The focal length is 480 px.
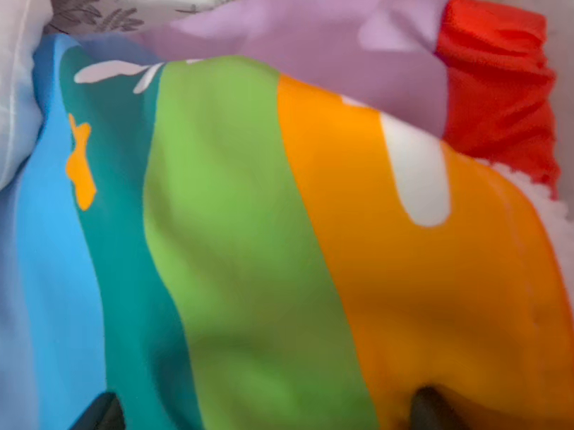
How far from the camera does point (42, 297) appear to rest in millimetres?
140

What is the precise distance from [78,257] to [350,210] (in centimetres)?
7.6

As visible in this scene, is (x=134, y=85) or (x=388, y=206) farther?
(x=134, y=85)

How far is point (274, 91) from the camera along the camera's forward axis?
0.325 ft

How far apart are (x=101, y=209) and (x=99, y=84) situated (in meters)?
0.032

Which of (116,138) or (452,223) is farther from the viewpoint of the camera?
(116,138)

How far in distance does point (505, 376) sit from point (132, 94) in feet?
0.327

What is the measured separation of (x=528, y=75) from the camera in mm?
97

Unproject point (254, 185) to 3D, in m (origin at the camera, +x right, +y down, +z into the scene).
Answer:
(-0.007, -0.006, 0.099)

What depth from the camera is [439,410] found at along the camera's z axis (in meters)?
0.091

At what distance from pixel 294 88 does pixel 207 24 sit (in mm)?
62

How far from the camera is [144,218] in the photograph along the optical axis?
110 millimetres

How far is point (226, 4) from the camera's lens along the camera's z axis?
14.4 centimetres

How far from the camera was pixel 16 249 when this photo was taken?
0.150 m

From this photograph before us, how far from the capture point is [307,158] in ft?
0.314

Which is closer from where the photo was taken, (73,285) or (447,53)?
(447,53)

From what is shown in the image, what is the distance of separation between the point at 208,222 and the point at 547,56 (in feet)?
0.262

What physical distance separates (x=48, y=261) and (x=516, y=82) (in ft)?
0.423

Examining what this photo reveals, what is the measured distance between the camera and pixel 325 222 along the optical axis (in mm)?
94

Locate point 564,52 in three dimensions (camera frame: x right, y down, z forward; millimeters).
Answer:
(58, -32, 99)

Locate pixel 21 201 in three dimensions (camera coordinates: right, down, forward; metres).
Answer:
(-0.085, -0.005, 0.148)
